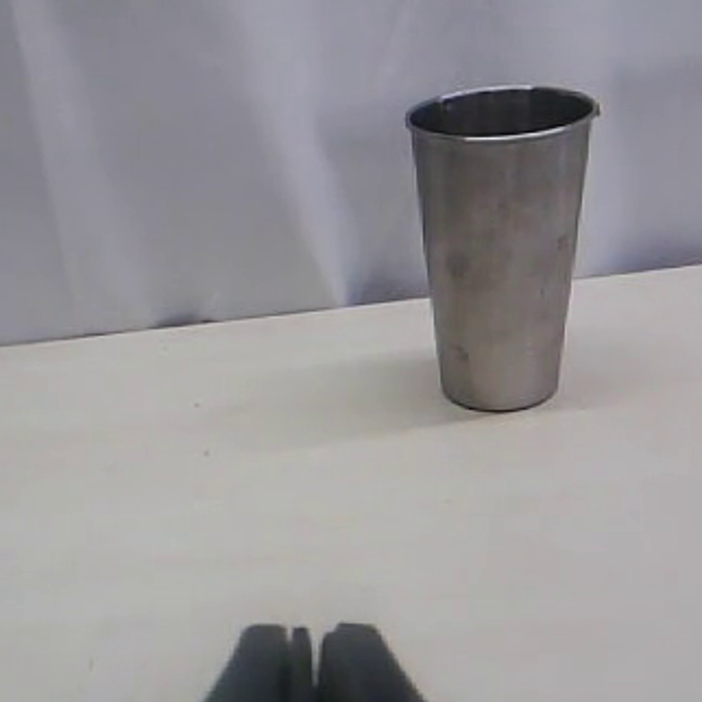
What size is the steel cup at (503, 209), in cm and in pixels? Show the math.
Physical size ≈ 15.9 cm
Opposite edges: (503, 88), (503, 410)
Apparent size = 410 − 88 = 322 px
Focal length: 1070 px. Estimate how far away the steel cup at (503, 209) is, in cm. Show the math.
Depth = focal length × physical size ÷ apparent size = 1070 × 15.9 ÷ 322 = 52.8 cm
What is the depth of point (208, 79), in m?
0.612
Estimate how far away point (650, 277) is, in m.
0.672
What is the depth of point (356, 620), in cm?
42.1
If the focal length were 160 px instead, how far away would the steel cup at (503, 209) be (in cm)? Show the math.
Depth = focal length × physical size ÷ apparent size = 160 × 15.9 ÷ 322 = 7.9 cm
